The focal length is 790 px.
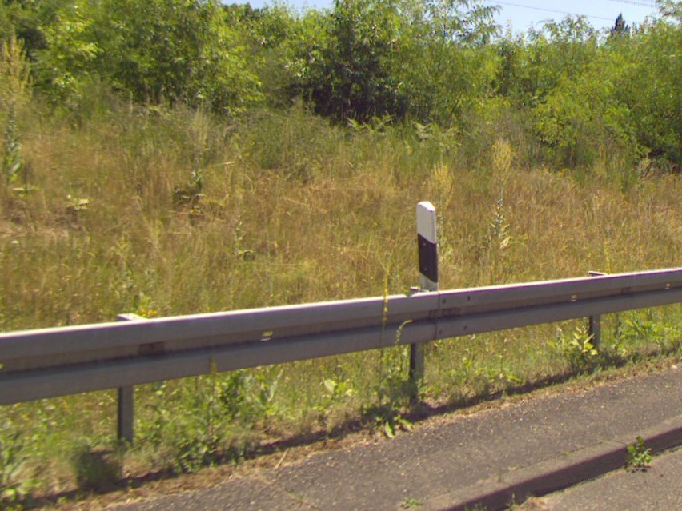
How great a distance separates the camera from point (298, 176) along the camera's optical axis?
10988mm

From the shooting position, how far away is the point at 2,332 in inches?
253

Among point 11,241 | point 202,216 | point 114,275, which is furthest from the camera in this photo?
point 202,216

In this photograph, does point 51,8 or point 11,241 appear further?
point 51,8

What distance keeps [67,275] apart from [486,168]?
7891 mm

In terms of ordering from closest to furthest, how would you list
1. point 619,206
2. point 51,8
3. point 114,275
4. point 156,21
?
point 114,275, point 619,206, point 156,21, point 51,8

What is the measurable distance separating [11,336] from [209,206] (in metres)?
3.74

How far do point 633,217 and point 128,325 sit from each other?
9508 mm

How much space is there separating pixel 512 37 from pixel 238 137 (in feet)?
39.7

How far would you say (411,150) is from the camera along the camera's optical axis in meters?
13.8

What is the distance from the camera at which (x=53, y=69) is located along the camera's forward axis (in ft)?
47.5

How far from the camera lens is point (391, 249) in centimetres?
945

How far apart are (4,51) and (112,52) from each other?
601 cm

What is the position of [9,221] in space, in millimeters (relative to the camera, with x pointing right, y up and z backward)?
(-3256, 348, -8317)

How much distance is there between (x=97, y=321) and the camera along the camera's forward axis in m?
6.58

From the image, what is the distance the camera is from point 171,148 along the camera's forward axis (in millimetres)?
9769

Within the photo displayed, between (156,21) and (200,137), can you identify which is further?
(156,21)

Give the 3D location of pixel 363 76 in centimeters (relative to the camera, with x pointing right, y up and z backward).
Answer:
(51, 367, -1678)

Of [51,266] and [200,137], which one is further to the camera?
[200,137]

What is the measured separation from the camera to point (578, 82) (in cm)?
1851

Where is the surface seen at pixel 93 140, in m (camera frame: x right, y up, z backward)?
(-3.23, 1.48, -10.87)

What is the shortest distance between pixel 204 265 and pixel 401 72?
13.7m

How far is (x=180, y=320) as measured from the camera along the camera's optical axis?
6739 millimetres
